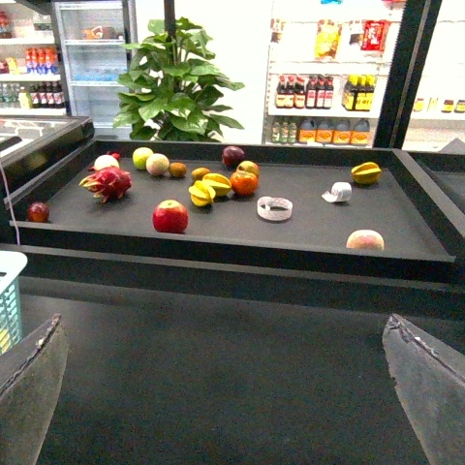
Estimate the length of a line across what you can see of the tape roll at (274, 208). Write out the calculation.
Actual size ≈ 9.5 cm
Opposite edges: (258, 209), (292, 209)
Size in the image = 292 - 258 = 34 px
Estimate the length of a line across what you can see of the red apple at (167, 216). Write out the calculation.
Actual size ≈ 9.3 cm
Opposite edges: (152, 216), (188, 216)
Size in the image = 188 - 152 = 36 px
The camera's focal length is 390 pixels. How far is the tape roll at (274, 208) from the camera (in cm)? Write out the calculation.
Depth = focal length · actual size / size in the image = 390 · 9.5 / 34 = 109.0 cm
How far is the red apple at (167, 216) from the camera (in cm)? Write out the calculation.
Depth = focal length · actual size / size in the image = 390 · 9.3 / 36 = 100.8 cm
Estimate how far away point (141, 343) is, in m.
0.688
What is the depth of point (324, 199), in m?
1.184
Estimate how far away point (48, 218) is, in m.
1.108
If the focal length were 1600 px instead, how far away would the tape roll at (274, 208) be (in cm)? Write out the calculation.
Depth = focal length · actual size / size in the image = 1600 · 9.5 / 34 = 447.1 cm
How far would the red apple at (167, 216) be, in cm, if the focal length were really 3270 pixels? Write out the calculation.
Depth = focal length · actual size / size in the image = 3270 · 9.3 / 36 = 844.8 cm
